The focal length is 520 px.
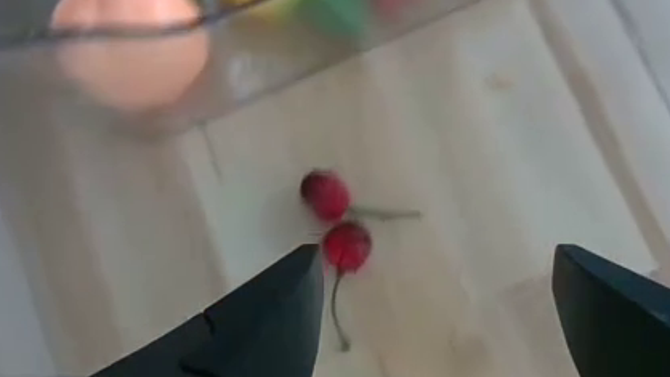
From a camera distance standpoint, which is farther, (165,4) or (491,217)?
(491,217)

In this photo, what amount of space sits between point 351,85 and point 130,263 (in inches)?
4.70

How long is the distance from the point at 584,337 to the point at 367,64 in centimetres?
17.6

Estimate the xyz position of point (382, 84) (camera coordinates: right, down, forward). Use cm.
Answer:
(2.2, -4.8, 23.8)

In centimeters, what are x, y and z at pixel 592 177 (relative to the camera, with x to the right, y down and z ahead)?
(11.9, -0.5, 22.9)

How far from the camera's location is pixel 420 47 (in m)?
0.24

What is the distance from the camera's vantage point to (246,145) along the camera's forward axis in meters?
0.23

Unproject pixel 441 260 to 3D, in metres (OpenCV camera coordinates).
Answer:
(0.046, 0.031, 0.223)

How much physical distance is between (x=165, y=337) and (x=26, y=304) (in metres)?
0.18

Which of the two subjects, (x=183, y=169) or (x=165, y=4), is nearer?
(x=165, y=4)

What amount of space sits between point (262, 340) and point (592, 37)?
24.0cm

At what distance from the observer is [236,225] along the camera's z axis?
22.6cm

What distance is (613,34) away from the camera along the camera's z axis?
0.797ft

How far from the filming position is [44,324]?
0.22 meters

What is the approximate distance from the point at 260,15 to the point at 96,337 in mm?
142

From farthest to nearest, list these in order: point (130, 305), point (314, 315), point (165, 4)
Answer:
point (130, 305)
point (165, 4)
point (314, 315)

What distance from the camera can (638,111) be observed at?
235 mm

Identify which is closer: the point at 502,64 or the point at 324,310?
the point at 324,310

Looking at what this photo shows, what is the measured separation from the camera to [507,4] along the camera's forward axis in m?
0.25

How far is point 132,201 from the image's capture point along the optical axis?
229 mm

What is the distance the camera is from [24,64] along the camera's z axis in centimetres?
24.1

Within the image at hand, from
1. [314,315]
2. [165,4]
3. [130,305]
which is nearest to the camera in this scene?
[314,315]

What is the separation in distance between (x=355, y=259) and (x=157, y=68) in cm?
10.2
